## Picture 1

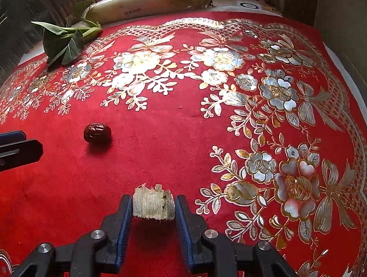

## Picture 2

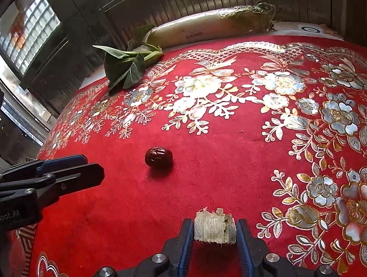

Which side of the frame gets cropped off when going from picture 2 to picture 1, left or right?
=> left
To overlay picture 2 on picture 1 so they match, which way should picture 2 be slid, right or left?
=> left
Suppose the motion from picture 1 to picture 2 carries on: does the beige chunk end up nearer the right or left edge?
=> right
